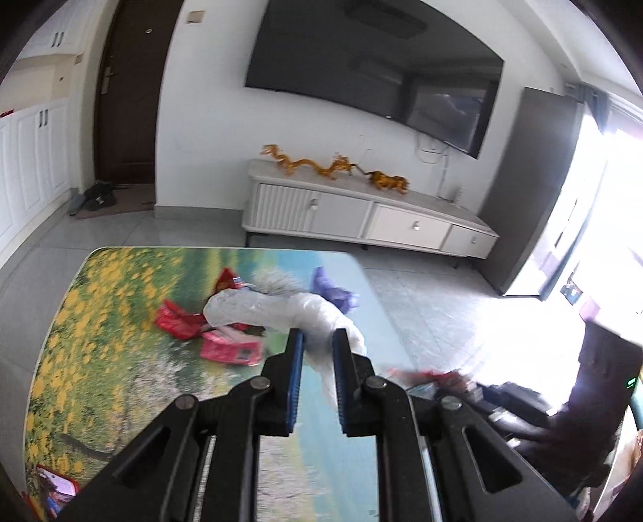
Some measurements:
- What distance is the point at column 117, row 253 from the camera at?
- 36.6 centimetres
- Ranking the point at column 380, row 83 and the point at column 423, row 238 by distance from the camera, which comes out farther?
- the point at column 423, row 238
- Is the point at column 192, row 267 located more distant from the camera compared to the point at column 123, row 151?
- no
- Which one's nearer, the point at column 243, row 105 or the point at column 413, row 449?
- the point at column 413, row 449
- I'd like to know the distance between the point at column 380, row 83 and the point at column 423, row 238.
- 96.8 centimetres
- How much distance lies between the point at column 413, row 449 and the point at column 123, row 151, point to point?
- 242.7 centimetres
